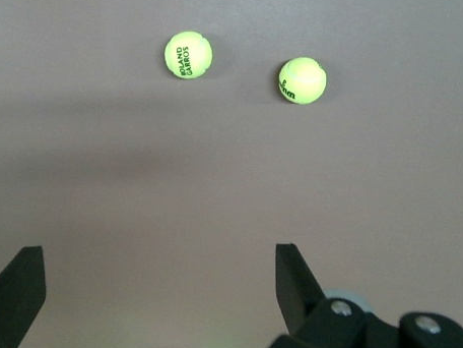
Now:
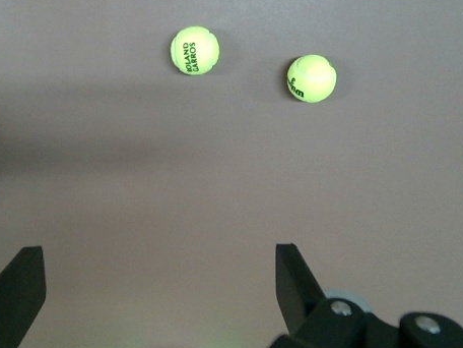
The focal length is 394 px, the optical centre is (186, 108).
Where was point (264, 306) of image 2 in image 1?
[261, 307]
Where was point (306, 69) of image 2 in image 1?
[296, 71]
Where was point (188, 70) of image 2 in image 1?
[182, 74]
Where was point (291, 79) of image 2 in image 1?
[283, 82]
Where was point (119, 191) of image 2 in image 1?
[116, 194]
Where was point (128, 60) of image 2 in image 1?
[124, 65]
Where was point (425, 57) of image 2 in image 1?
[413, 58]
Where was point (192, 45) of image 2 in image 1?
[185, 49]
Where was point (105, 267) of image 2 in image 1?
[103, 270]
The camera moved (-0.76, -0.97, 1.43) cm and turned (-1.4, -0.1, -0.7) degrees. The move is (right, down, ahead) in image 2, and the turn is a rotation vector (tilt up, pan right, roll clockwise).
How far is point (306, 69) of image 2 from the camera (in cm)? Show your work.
Same point in image 1: (296, 71)
Lens distortion: small
Corrected for the turn = (296, 71) rotated by (1.4, 0.1, 0.7) degrees = (298, 63)
Shift in x = 298 − 306 = -8 px, too small to triangulate
Depth by eye ≈ 54.1 cm
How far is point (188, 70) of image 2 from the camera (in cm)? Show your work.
Same point in image 1: (182, 74)
Lens distortion: small
Corrected for the turn = (182, 74) rotated by (1.4, 0.1, 0.7) degrees = (183, 64)
Shift in y = 64 − 70 = -6 px, too small to triangulate
Depth by eye ≈ 55.2 cm
